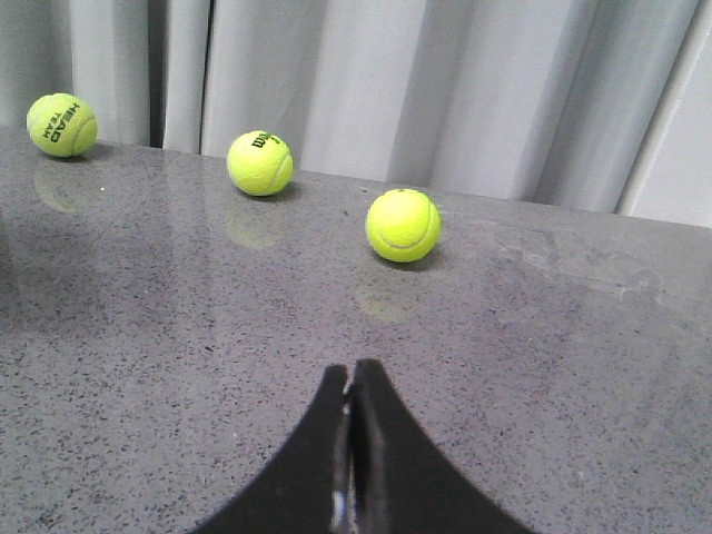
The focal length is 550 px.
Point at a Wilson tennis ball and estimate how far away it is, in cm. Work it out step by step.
Position in the image: (62, 127)
Edge pixels: (62, 94), (62, 156)
Size in pixels = 156 - 94 = 62 px
True size: about 6.4 cm
Distance = focal length * true size / size in pixels = 550 * 6.4 / 62 = 56.8 cm
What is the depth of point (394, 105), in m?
0.642
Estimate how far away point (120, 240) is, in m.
0.462
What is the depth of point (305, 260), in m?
0.478
